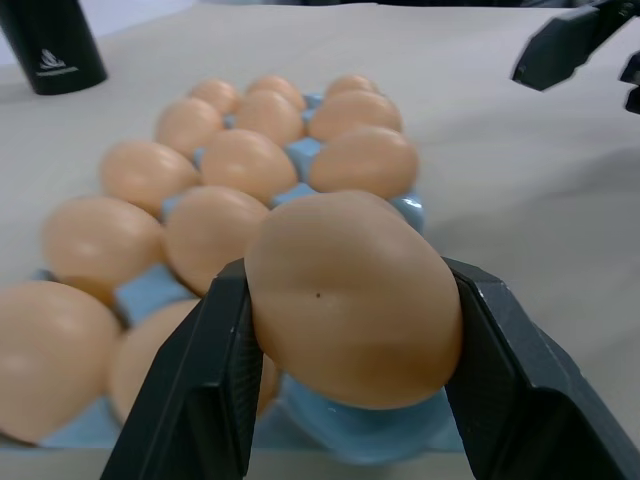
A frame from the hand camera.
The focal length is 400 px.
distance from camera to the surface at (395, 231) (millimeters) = 77
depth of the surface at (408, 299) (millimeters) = 71
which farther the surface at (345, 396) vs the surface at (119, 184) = surface at (119, 184)
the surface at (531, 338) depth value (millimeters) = 64
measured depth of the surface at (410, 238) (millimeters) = 78
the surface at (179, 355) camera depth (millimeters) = 64
